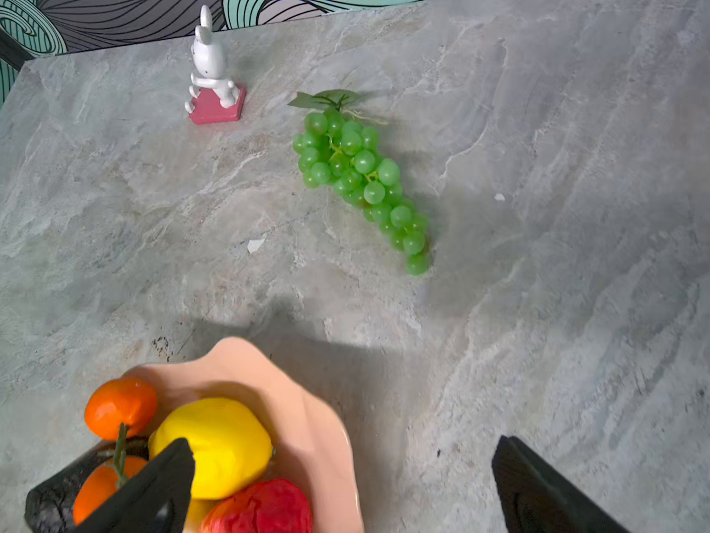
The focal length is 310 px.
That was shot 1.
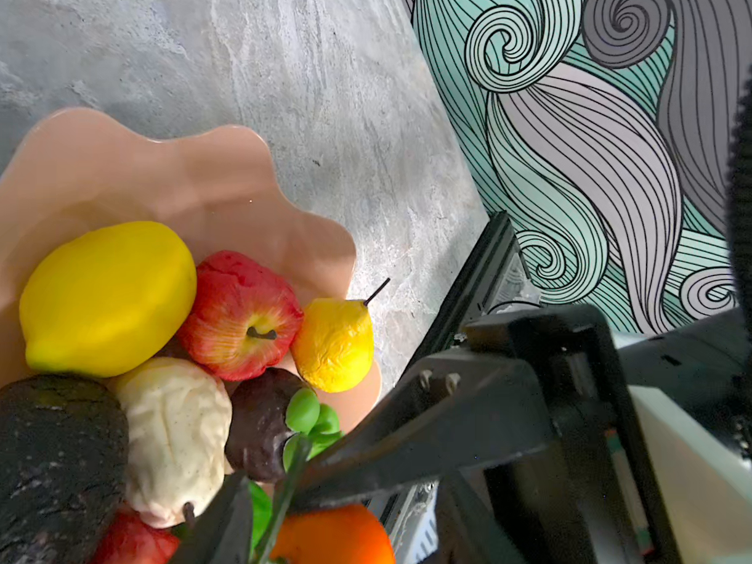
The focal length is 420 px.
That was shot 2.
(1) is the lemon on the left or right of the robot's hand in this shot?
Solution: left
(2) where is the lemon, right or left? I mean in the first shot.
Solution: left
